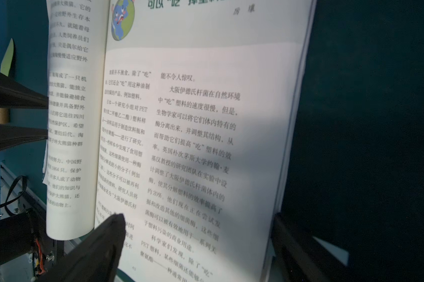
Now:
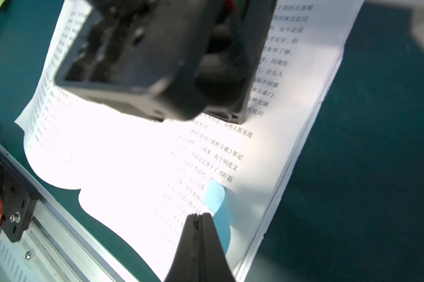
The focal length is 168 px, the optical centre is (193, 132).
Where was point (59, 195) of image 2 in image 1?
hidden
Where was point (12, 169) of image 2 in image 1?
[42, 213]
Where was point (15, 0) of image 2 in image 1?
[19, 65]
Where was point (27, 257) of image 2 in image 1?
out of view
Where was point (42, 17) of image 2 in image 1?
[36, 72]
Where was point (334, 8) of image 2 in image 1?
out of view
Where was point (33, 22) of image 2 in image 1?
[32, 80]
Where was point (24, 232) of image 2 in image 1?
hidden
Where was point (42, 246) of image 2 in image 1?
hidden
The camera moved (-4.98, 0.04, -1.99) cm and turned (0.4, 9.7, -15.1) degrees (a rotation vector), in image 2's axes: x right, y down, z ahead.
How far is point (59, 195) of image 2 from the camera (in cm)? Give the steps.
Match in image 1: hidden, so can't triangulate
Depth ≈ 21.5 cm
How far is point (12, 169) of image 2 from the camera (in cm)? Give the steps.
Match in image 1: (42, 213)
Lens distortion: small, but non-square pixels can throw off triangulation
Depth ≈ 25.7 cm
